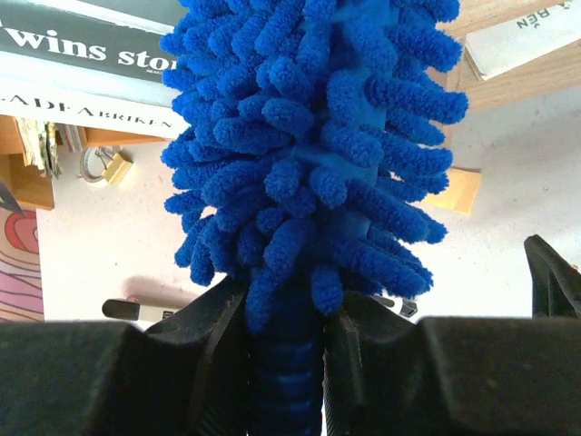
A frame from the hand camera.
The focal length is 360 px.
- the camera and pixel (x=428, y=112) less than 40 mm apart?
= no
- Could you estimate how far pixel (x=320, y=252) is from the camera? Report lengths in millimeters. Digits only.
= 98
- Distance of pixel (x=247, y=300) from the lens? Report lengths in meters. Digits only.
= 0.099
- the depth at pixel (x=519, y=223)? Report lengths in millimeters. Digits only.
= 414
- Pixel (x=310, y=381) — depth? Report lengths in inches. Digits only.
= 4.0
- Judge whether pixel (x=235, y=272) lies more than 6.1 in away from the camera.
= no
